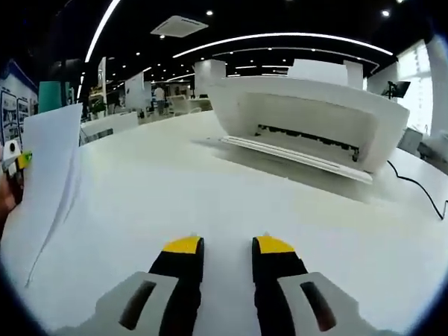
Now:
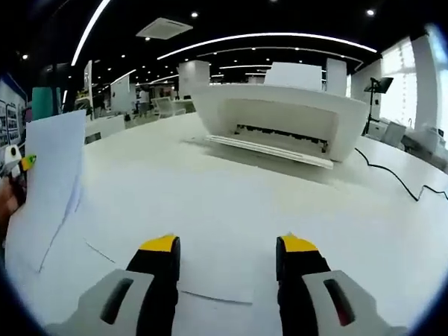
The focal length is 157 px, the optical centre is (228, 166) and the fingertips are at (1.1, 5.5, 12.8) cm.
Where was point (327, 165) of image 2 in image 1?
[364, 178]
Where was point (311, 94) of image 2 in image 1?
[342, 91]
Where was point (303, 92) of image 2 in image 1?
[333, 87]
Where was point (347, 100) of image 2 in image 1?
[383, 99]
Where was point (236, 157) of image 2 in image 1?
[256, 163]
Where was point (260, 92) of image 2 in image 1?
[285, 87]
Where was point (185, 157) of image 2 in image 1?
[199, 160]
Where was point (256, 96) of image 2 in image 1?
[280, 91]
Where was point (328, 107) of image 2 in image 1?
[362, 107]
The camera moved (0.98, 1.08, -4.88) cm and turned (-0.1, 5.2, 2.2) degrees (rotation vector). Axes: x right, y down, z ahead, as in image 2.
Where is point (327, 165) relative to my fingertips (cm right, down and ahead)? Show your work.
In image 1: (364, 178)
Lens distortion: too large to triangulate
Depth ≈ 22.4 cm
Right of the camera ≈ 16.5 cm
Down from the camera ≈ -0.2 cm
Offset = (right, down, depth) - fingertips = (16.5, -0.2, 22.4) - (1.1, 5.5, 12.8) = (15.4, -5.7, 9.6) cm
Would the fingertips close on that exact spot? no
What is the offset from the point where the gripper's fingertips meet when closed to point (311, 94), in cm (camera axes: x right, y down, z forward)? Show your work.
In image 1: (342, 91)
Lens distortion: too large to triangulate
Depth ≈ 22.8 cm
Right of the camera ≈ 14.6 cm
Down from the camera ≈ -12.7 cm
Offset = (right, down, depth) - fingertips = (14.6, -12.7, 22.8) - (1.1, 5.5, 12.8) = (13.5, -18.2, 10.0) cm
Would the fingertips close on that exact spot? no
